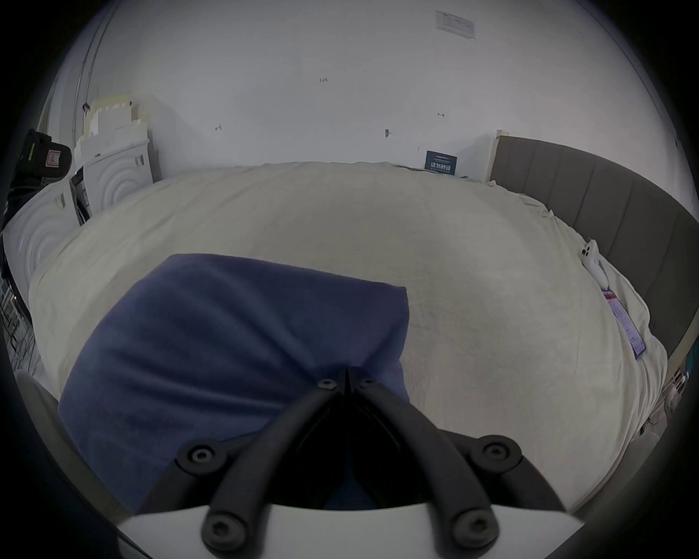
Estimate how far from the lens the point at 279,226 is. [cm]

27.1

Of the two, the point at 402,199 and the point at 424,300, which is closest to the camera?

point at 424,300

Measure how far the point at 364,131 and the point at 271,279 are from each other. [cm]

106.3

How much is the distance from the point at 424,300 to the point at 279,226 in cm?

21.0

